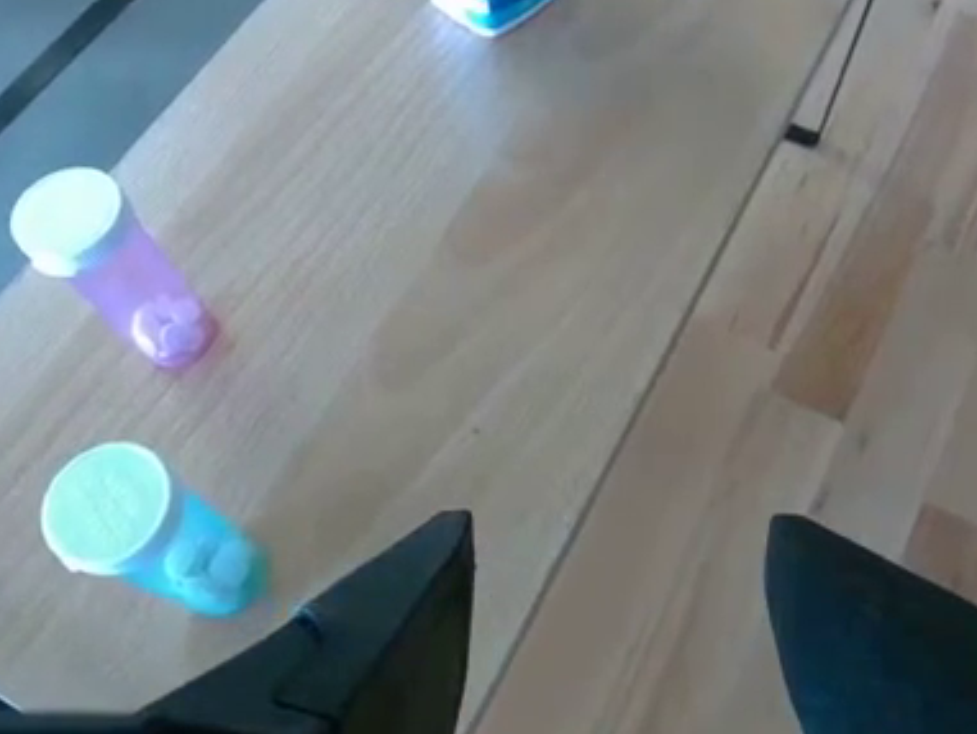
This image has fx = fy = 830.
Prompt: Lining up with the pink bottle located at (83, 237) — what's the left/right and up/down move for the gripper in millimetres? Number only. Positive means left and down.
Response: [122, -28]

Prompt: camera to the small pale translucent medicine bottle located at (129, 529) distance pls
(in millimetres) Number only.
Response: 163

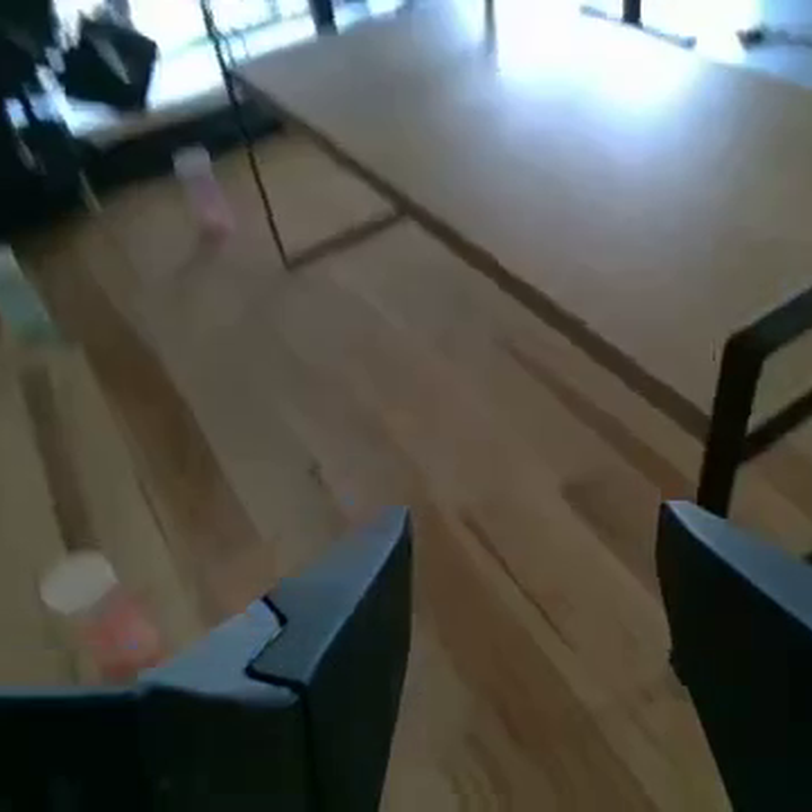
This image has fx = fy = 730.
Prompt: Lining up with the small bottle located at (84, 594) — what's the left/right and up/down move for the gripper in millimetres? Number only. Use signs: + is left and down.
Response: [162, 110]

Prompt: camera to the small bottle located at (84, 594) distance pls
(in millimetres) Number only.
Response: 281

